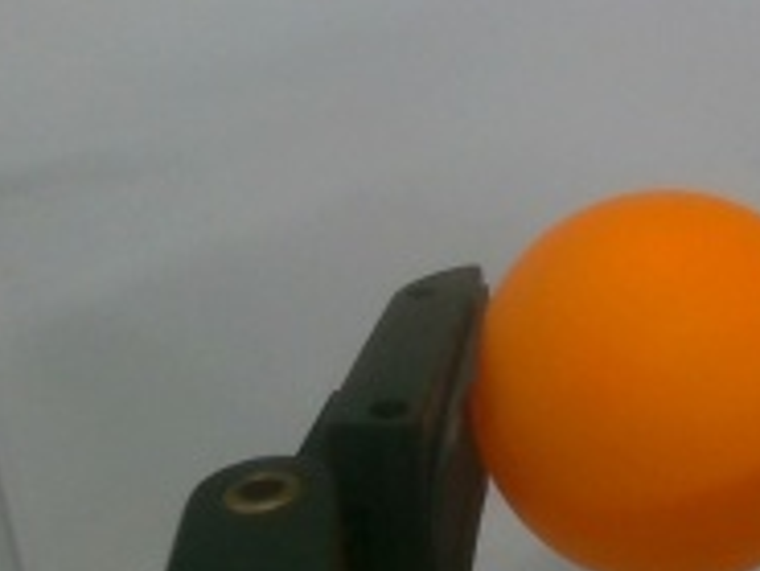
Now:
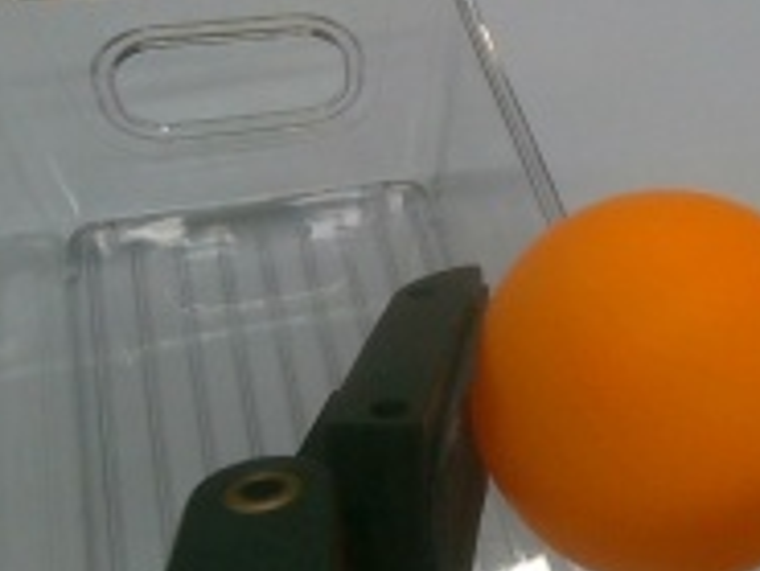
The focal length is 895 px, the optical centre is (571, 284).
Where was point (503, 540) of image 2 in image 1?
out of view
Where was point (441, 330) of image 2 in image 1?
on the gripper
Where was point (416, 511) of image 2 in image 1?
on the gripper
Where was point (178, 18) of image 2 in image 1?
out of view
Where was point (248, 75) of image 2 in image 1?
out of view
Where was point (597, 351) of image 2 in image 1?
moved
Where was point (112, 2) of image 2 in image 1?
out of view
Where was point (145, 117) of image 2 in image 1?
out of view
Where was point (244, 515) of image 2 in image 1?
on the gripper
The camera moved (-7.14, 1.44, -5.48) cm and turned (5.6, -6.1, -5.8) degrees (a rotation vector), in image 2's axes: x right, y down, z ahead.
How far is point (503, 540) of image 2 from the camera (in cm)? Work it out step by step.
Same point in image 1: out of view, so can't triangulate
Estimated depth ≈ 20.1 cm
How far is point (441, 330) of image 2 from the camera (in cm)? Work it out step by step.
Same point in image 1: it moves with the camera, so can't triangulate
Estimated depth ≈ 8.9 cm
